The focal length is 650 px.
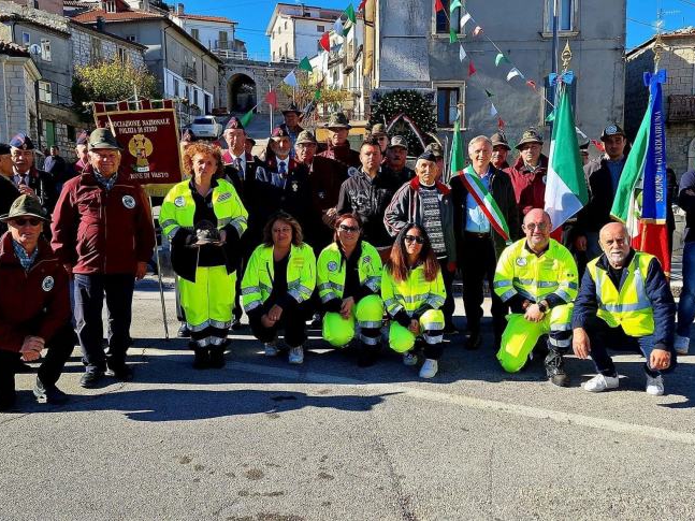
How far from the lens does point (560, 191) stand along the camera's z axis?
18.8ft

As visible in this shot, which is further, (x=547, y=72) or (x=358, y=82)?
(x=358, y=82)

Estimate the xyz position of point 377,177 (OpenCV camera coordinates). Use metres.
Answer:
(0.28, -0.77, 6.09)

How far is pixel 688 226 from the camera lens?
5.85 m

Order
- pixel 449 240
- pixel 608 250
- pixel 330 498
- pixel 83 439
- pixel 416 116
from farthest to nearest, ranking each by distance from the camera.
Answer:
pixel 416 116, pixel 449 240, pixel 608 250, pixel 83 439, pixel 330 498

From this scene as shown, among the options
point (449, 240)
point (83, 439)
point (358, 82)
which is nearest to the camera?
point (83, 439)

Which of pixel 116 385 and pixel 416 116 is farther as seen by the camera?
pixel 416 116

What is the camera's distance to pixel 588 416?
415cm

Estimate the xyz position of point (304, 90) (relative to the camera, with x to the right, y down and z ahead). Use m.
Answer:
(-2.35, -9.32, 35.84)

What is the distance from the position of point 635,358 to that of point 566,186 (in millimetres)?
1580

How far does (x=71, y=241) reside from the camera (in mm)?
5005

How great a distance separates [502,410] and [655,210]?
7.90 ft

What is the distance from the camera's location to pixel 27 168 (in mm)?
6447

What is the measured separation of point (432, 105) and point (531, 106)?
3.96 metres

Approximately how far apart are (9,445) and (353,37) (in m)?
30.8

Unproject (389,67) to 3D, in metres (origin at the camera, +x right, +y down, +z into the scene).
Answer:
(1.52, -6.98, 23.52)

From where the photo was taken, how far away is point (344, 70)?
36138 millimetres

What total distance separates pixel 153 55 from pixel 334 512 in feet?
159

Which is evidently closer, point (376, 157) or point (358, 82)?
point (376, 157)

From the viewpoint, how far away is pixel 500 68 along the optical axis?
23.6m

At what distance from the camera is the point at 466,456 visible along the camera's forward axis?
3574 mm

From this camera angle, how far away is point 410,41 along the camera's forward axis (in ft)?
76.5

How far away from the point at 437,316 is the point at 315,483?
2.13 m
